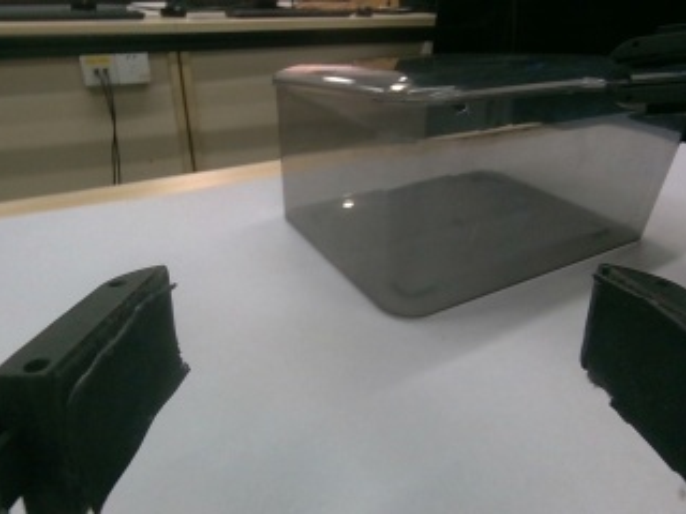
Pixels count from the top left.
Compute the depth difference, point (x=20, y=176) minus point (x=549, y=262).
[a] 20.9 centimeters
[b] 96.0 centimeters
[c] 9.7 centimeters
[d] 44.7 centimeters
[b]
What distance separates point (x=97, y=127) from the camera?
[a] 274.7 centimeters
[b] 127.9 centimeters
[b]
How far away does point (x=22, y=108) sit from the point where this was shot?
[a] 117.4 centimeters
[b] 72.3 centimeters
[c] 27.5 centimeters
[d] 44.6 centimeters
[a]
Let me know the depth of point (x=539, y=193).
[a] 38.0 centimeters
[b] 24.9 centimeters
[b]
